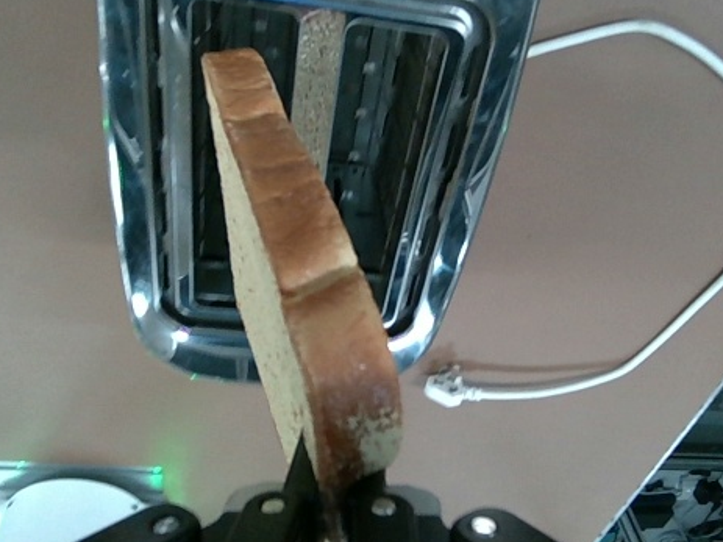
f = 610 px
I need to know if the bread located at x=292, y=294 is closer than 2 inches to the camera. nope
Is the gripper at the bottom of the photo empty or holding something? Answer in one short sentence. The gripper is holding something.
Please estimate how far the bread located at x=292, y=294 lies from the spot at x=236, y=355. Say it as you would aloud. eight inches
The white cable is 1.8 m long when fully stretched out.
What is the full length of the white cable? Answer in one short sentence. The white cable is 1.8 m long.
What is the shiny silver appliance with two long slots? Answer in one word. Toaster
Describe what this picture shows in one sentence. A black gripper holds a thick slice of bread over a shiny two-slot toaster on a pinkish-tan surface, with a white cable and plug to the right.
